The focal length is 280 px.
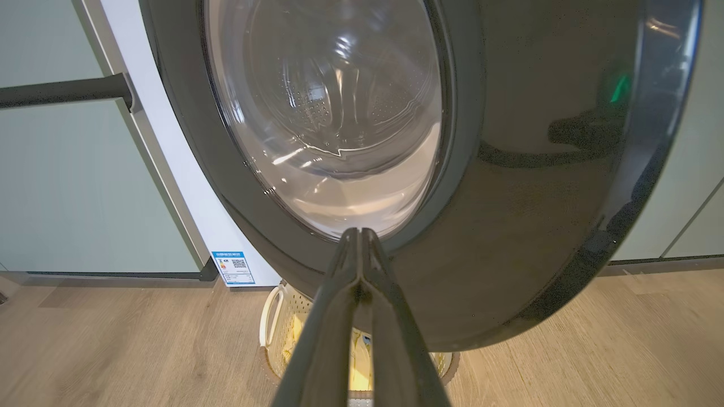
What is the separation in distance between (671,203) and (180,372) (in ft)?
3.405

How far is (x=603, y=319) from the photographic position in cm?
59.8

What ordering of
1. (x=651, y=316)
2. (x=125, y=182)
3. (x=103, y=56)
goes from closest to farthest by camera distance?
1. (x=103, y=56)
2. (x=125, y=182)
3. (x=651, y=316)

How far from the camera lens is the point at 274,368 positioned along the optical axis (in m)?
0.400

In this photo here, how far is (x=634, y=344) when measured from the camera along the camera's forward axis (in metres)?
0.547

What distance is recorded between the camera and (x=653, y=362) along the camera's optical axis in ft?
1.684

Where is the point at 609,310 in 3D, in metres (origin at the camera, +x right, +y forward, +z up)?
(0.568, 0.614, -0.259)

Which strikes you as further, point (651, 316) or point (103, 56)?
point (651, 316)

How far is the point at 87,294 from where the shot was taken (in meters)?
0.691

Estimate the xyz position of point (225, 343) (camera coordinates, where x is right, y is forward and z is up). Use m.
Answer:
(-0.287, 0.578, -0.308)

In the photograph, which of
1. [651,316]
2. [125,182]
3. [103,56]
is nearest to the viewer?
[103,56]

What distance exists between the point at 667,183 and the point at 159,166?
93.4 cm

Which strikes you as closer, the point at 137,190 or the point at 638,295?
the point at 137,190

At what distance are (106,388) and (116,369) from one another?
37 mm

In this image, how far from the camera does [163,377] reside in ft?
1.725

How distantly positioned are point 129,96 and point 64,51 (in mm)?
94

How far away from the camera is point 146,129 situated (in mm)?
425

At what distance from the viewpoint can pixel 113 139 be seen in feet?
1.396

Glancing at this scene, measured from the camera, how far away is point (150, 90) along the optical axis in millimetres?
382

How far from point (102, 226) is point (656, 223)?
114.3 cm

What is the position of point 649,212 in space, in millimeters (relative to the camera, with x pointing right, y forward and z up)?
(588, 542, -29)

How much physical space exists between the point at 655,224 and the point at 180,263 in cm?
102.5

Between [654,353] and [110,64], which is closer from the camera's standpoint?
[110,64]
